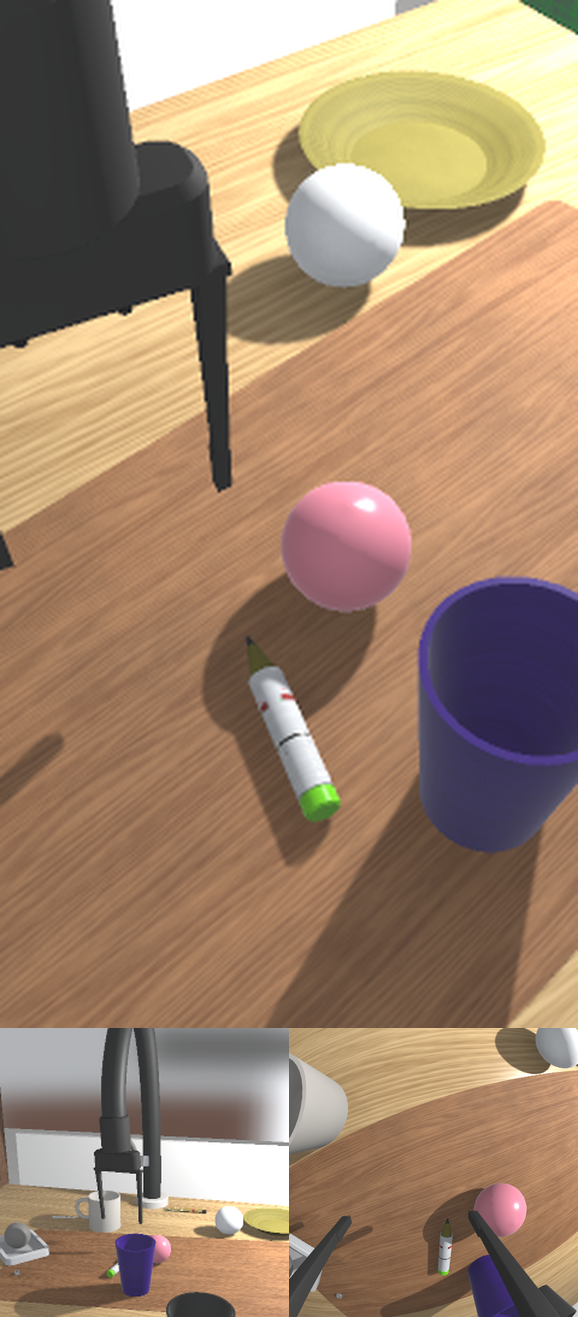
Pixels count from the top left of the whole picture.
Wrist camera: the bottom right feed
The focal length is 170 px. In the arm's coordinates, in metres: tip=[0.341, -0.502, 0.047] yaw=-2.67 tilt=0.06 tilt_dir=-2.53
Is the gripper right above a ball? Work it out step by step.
Ball: at (501, 1208)
Where the gripper would land: (407, 1188)
Error right in the image: about 0.082 m
Error up in the image: about -0.009 m
Image right, in the arm's axes = (cos(yaw), sin(yaw)) = (cos(-2.67), sin(-2.67)) = (-0.891, -0.454)
Image up, in the arm's axes = (-sin(yaw), cos(yaw)) = (0.454, -0.891)
Move = error right * image right + error up * image up = 0.082 * (-0.891, -0.454) + (-0.009) * (0.454, -0.891) = (-0.077, -0.029) m
Target = tip + move = (0.341, -0.502) + (-0.077, -0.029) = (0.264, -0.531) m
Length of the move = sqrt((-0.077)^2 + (-0.029)^2) = 0.082 m
Lined up (within 0.02 m)? 0.082 >= 0.02, so no
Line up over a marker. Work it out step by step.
Marker: at (445, 1249)
Where the gripper would land: (407, 1188)
Error right in the image: about 0.037 m
Error up in the image: about -0.075 m
Image right, in the arm's axes = (cos(yaw), sin(yaw)) = (cos(-2.67), sin(-2.67)) = (-0.891, -0.454)
Image up, in the arm's axes = (-sin(yaw), cos(yaw)) = (0.454, -0.891)
Move = error right * image right + error up * image up = 0.037 * (-0.891, -0.454) + (-0.075) * (0.454, -0.891) = (-0.067, 0.050) m
Target = tip + move = (0.341, -0.502) + (-0.067, 0.050) = (0.274, -0.452) m
Length of the move = sqrt((-0.067)^2 + 0.050^2) = 0.084 m
Already lined up (within 0.02 m)? 0.084 >= 0.02, so no
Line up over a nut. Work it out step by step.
Nut: at (339, 1296)
Where the gripper would land: (407, 1188)
Error right in the image: about -0.136 m
Error up in the image: about -0.185 m
Image right, in the arm's axes = (cos(yaw), sin(yaw)) = (cos(-2.67), sin(-2.67)) = (-0.891, -0.454)
Image up, in the arm's axes = (-sin(yaw), cos(yaw)) = (0.454, -0.891)
Move = error right * image right + error up * image up = -0.136 * (-0.891, -0.454) + (-0.185) * (0.454, -0.891) = (0.037, 0.227) m
Target = tip + move = (0.341, -0.502) + (0.037, 0.227) = (0.378, -0.275) m
Length of the move = sqrt(0.037^2 + 0.227^2) = 0.230 m
Already lined up (within 0.02 m)? 0.230 >= 0.02, so no
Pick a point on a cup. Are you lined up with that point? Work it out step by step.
Cup: at (489, 1290)
Where the gripper would land: (407, 1188)
Error right in the image: about 0.081 m
Error up in the image: about -0.111 m
Image right, in the arm's axes = (cos(yaw), sin(yaw)) = (cos(-2.67), sin(-2.67)) = (-0.891, -0.454)
Image up, in the arm's axes = (-sin(yaw), cos(yaw)) = (0.454, -0.891)
Move = error right * image right + error up * image up = 0.081 * (-0.891, -0.454) + (-0.111) * (0.454, -0.891) = (-0.123, 0.062) m
Target = tip + move = (0.341, -0.502) + (-0.123, 0.062) = (0.218, -0.440) m
Length of the move = sqrt((-0.123)^2 + 0.062^2) = 0.138 m
Lined up (within 0.02 m)? 0.138 >= 0.02, so no
